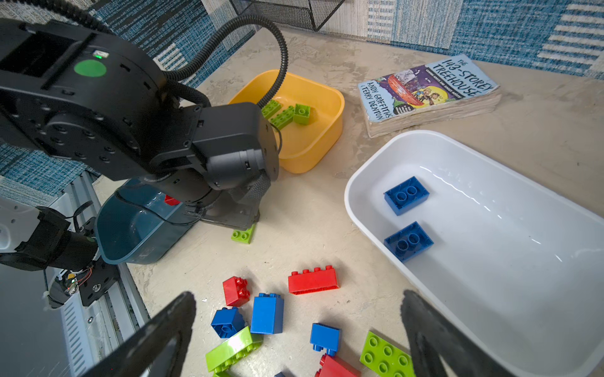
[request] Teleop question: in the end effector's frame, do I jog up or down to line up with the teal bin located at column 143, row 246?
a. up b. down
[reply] b
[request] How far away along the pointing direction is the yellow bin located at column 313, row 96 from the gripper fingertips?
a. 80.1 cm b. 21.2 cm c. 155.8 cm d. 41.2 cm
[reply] d
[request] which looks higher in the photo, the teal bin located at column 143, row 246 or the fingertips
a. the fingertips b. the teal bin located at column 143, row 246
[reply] b
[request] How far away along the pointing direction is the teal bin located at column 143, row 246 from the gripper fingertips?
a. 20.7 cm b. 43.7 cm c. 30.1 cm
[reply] a
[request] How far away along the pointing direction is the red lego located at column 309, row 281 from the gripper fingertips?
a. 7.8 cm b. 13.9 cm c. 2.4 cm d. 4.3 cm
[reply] b
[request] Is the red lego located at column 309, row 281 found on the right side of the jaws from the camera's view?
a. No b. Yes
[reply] b
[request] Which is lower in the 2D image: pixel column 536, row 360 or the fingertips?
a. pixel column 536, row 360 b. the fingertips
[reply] a
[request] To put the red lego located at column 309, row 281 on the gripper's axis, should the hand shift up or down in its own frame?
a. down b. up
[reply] a
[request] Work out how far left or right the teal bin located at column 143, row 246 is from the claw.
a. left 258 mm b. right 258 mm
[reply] a
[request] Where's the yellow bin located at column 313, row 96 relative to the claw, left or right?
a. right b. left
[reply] a
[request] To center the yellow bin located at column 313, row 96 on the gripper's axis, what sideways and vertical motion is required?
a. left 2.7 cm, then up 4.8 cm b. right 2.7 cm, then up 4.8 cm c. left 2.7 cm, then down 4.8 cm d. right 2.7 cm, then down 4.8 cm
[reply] b
